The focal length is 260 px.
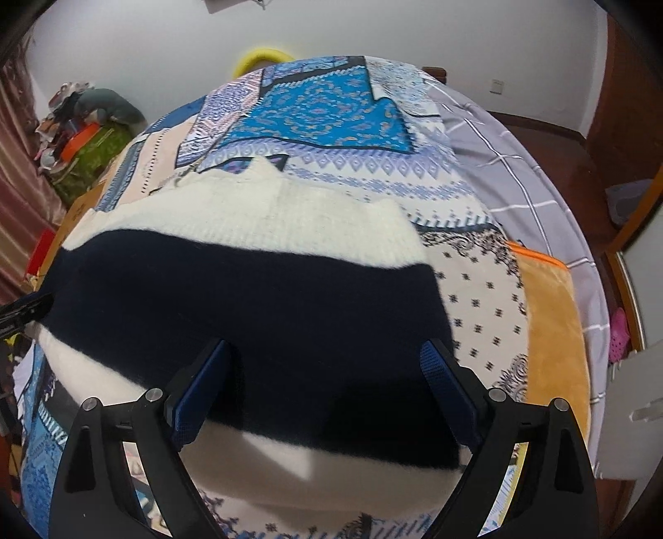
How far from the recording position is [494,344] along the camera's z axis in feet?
0.530

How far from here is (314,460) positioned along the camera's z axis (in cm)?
8.8

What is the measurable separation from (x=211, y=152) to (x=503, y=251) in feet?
1.147

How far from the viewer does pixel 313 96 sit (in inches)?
14.63

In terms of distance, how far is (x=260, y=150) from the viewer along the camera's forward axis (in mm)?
251

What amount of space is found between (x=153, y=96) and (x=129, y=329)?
1.669 metres

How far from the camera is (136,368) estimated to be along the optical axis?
100mm

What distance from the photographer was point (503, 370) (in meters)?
0.153

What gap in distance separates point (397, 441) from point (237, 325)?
0.090 m

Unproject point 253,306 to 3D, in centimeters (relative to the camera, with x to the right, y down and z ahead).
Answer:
(-3.4, 1.5, 11.9)

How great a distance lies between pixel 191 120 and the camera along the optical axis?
46.0cm

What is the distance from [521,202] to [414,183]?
0.480 ft

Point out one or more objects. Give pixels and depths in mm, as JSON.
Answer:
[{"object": "sweater", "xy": [257, 299], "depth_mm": 121}]

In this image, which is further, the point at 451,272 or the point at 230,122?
the point at 230,122

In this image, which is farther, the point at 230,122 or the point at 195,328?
the point at 230,122

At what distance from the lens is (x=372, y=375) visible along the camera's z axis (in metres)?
0.106

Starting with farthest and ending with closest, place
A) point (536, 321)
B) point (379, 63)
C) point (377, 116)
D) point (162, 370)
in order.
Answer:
point (379, 63), point (377, 116), point (536, 321), point (162, 370)

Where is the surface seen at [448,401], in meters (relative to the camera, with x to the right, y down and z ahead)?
(0.046, 0.047, 0.078)
